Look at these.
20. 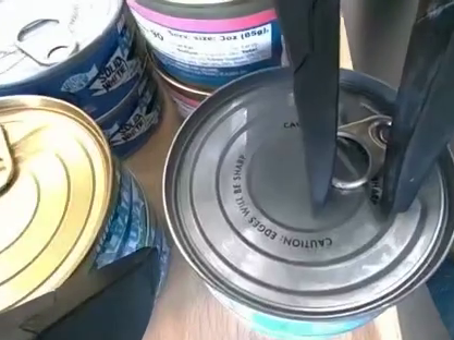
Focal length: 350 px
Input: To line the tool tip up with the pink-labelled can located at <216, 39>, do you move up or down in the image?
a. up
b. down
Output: a
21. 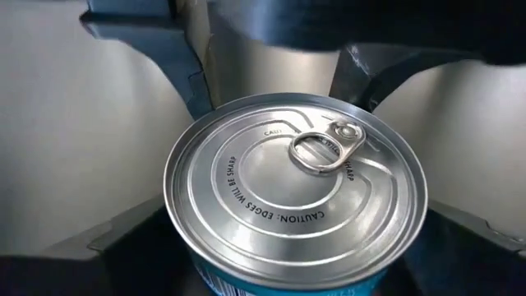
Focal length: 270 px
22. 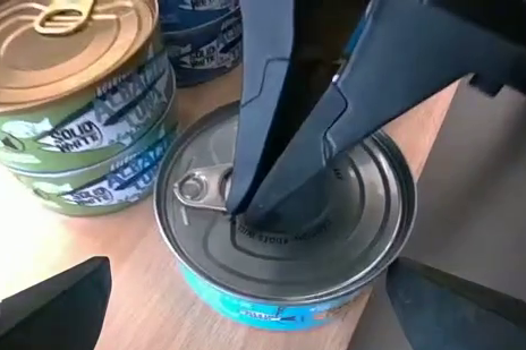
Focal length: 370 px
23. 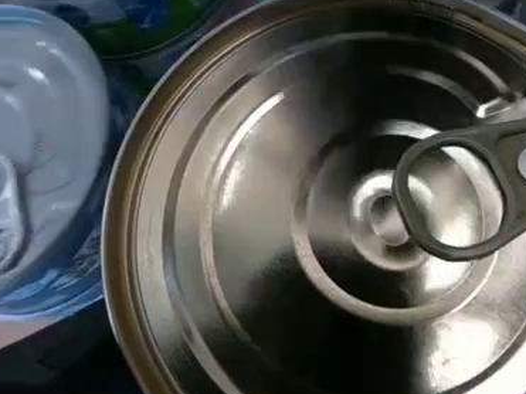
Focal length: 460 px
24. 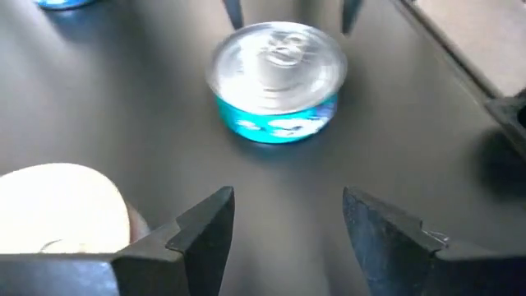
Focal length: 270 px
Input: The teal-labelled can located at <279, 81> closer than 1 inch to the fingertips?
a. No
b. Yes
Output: a
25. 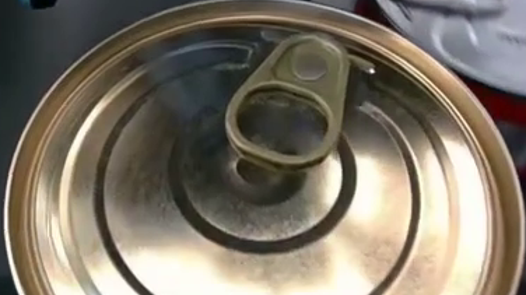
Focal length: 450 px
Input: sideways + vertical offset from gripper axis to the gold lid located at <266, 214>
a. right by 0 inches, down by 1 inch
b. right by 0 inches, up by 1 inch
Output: b
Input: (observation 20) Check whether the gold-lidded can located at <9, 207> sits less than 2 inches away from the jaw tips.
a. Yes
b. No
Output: b
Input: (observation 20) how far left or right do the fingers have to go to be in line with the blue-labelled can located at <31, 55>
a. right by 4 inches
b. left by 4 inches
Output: b
